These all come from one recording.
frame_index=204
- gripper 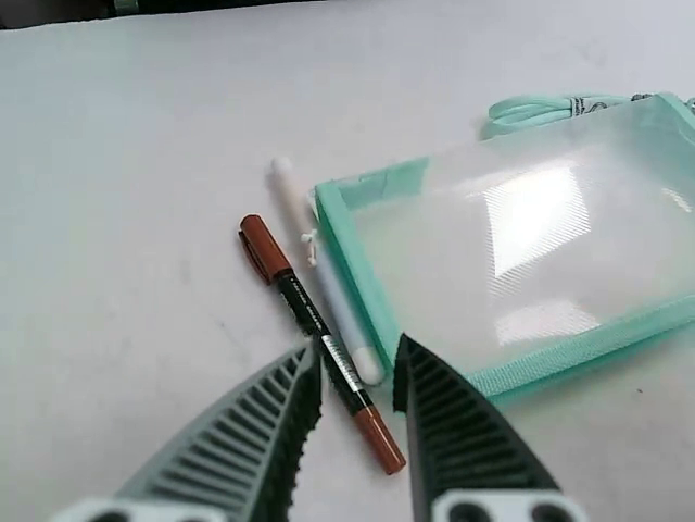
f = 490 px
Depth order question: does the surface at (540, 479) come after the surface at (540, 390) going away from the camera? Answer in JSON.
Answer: {"result": false}
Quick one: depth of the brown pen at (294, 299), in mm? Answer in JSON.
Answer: {"result_mm": 224}
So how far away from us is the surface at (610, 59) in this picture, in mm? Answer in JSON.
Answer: {"result_mm": 344}
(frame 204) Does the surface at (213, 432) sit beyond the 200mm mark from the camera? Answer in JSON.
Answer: {"result": false}
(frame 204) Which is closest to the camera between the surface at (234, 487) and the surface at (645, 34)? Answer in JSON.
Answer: {"result": "surface at (234, 487)"}
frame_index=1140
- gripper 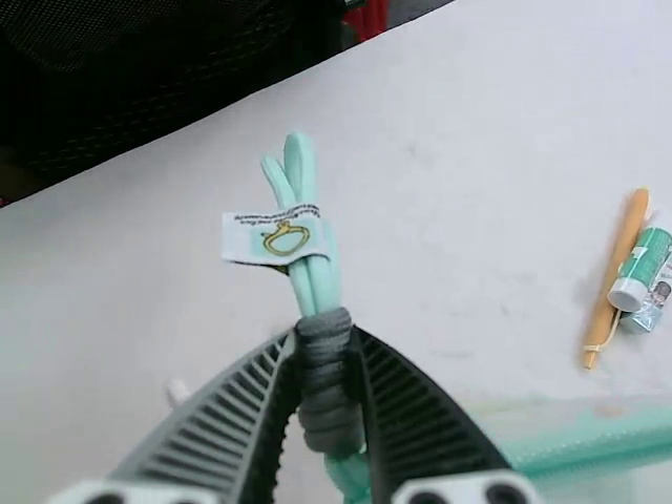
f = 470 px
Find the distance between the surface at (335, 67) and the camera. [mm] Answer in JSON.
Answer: {"result_mm": 408}
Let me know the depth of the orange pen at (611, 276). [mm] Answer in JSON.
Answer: {"result_mm": 324}
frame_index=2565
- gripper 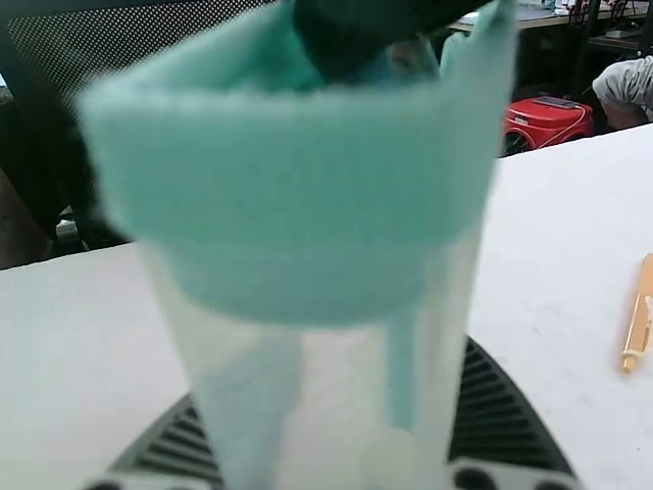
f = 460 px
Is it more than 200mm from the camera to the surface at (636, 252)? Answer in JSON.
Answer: {"result": true}
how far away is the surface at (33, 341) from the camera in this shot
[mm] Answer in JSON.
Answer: {"result_mm": 361}
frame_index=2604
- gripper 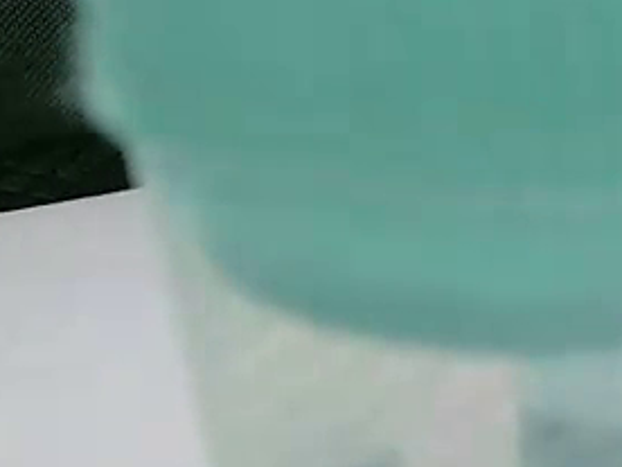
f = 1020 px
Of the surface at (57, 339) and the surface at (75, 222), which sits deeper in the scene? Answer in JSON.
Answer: {"result": "surface at (75, 222)"}
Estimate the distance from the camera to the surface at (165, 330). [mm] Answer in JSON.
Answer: {"result_mm": 393}
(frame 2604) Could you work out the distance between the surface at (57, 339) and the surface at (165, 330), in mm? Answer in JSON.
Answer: {"result_mm": 42}
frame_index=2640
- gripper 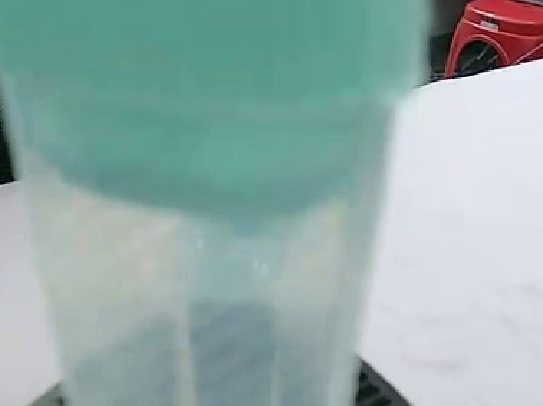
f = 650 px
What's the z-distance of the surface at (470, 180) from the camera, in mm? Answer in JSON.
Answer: {"result_mm": 396}
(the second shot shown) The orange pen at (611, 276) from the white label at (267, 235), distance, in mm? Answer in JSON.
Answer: {"result_mm": 278}
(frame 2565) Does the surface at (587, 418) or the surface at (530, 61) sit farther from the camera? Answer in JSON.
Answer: {"result": "surface at (530, 61)"}
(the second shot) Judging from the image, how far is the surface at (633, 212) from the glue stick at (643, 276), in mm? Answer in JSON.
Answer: {"result_mm": 59}
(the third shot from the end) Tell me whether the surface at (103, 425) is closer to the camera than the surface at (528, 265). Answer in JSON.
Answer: {"result": true}
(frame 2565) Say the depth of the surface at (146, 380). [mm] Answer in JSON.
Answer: {"result_mm": 306}
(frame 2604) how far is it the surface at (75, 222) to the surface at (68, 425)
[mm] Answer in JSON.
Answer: {"result_mm": 143}
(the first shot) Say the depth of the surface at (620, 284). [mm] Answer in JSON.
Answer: {"result_mm": 233}
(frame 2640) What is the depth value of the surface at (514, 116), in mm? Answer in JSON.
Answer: {"result_mm": 453}
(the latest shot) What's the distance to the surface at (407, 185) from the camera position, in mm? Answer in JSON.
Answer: {"result_mm": 398}
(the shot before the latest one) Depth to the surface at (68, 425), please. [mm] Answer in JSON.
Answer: {"result_mm": 358}
